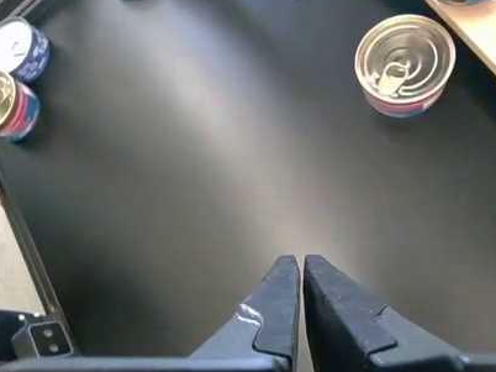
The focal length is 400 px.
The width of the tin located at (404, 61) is 8.4 cm.
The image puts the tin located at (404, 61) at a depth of 36.1 cm.
